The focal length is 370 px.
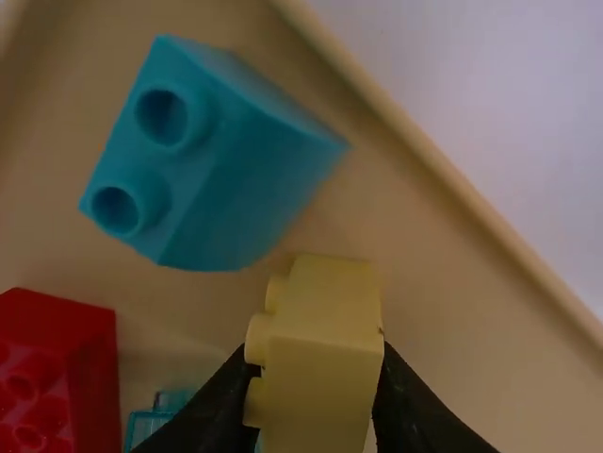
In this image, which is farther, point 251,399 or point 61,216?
point 61,216

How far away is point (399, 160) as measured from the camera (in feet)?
0.259

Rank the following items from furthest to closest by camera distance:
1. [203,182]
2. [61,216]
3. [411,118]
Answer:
[61,216] > [411,118] > [203,182]

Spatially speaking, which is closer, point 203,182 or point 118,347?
point 203,182

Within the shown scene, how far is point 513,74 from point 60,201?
10.9 centimetres

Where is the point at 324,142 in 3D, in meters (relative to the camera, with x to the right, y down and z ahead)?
(0.003, -0.016, 0.067)

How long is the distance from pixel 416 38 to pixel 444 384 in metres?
0.086

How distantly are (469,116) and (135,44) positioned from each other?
0.071m

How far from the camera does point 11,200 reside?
0.097 m

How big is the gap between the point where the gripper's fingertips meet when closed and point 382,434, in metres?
0.024

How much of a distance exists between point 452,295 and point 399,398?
0.033m

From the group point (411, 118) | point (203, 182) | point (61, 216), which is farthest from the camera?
point (61, 216)

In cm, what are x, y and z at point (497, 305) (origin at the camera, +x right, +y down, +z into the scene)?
(4.5, 1.8, 8.8)

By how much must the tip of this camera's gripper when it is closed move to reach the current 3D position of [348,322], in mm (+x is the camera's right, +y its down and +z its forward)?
(6, -18, -30)

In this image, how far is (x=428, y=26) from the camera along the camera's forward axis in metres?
0.069

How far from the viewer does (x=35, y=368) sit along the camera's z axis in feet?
0.285

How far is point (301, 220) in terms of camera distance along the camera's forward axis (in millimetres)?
87

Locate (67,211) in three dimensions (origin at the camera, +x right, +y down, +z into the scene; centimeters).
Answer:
(-6.3, -0.5, 9.5)

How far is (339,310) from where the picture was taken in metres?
0.068

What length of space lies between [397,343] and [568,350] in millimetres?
42

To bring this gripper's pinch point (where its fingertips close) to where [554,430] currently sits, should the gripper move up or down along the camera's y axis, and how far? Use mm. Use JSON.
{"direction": "down", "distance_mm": 21}

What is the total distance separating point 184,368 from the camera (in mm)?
109

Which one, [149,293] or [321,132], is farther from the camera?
[149,293]

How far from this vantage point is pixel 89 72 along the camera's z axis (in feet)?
0.263

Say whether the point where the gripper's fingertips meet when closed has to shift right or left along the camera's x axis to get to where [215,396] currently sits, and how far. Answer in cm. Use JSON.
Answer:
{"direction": "left", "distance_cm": 1.7}

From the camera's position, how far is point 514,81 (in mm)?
71

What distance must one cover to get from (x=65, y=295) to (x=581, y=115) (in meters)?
0.135
